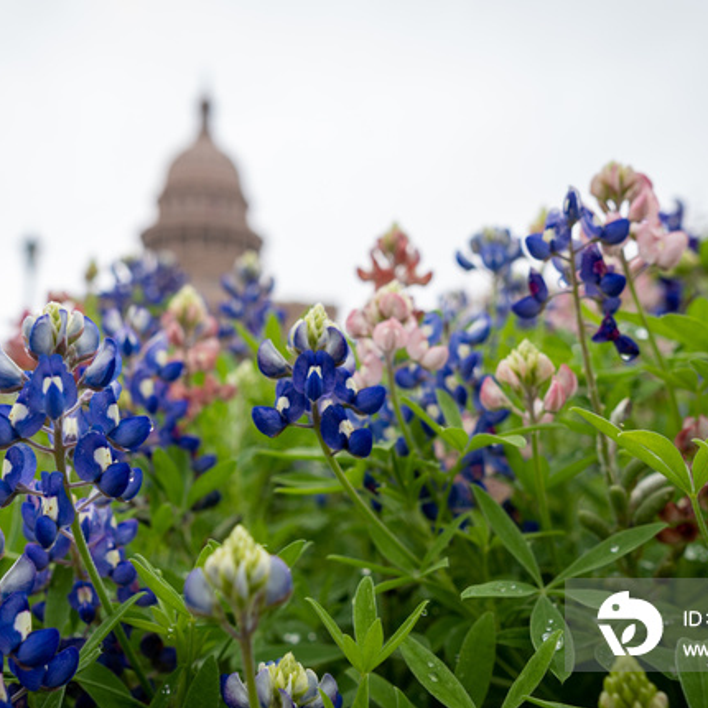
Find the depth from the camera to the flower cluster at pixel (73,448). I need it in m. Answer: 0.252 metres
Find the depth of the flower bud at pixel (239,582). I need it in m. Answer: 0.185 metres
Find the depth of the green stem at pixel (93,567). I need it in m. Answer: 0.235 metres
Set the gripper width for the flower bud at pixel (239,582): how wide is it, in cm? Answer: 2.6 centimetres
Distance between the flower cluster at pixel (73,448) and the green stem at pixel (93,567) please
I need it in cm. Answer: 4.1 centimetres
